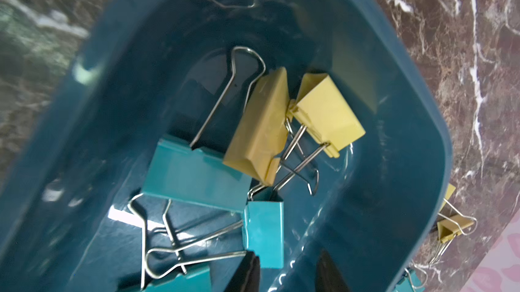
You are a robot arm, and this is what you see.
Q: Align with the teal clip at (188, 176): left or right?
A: The teal clip at (188, 176)? left.
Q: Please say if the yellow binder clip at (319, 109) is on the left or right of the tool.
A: Going by the photo, right.
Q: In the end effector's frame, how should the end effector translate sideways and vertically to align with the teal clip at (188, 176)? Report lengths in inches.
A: Shift 1.9in left and 1.2in up.
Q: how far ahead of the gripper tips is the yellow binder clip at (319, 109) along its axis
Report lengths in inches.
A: Approx. 1.9in.
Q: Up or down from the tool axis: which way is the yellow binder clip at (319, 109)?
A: Go up.
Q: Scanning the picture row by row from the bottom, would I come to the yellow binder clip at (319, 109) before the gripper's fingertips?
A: No.
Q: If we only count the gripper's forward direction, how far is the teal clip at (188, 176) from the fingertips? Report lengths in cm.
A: Roughly 2.1cm ahead of the tips.
